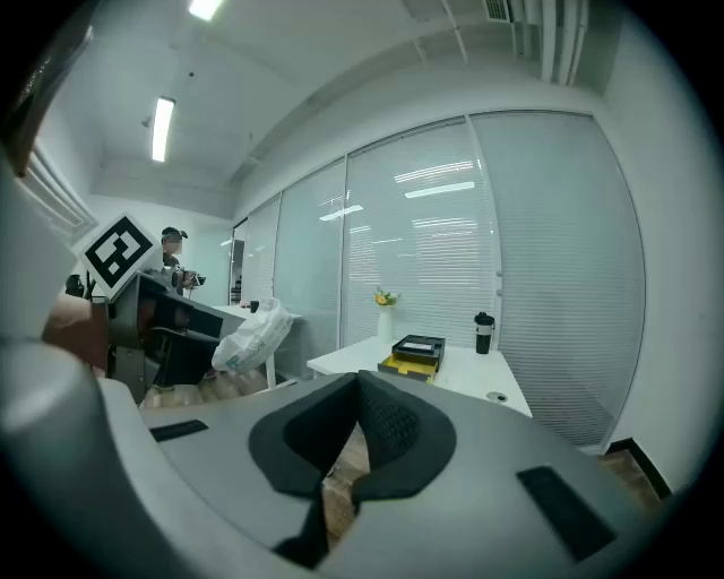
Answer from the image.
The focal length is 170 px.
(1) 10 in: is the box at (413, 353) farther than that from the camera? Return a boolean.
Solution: true
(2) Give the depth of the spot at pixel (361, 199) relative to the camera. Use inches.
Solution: 52.1
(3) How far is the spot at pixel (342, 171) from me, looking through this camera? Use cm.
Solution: 146.1
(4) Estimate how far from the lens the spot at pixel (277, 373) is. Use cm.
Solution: 188.0
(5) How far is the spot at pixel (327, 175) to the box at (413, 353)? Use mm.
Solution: 1776
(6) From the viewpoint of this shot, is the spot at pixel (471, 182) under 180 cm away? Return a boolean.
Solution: true
